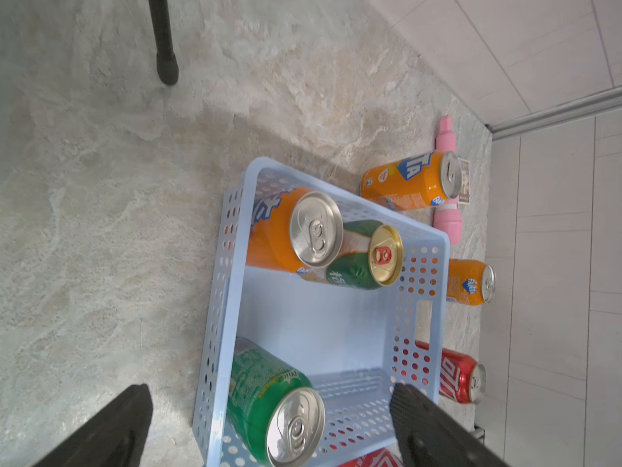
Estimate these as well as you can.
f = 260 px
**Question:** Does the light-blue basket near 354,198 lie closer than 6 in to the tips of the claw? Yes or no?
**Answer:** no

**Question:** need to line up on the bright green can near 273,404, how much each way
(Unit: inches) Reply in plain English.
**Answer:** Needs 0.0 in right and 3.4 in down to point at the bright green can near 273,404.

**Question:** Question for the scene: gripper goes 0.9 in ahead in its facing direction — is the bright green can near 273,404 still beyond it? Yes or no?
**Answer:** yes

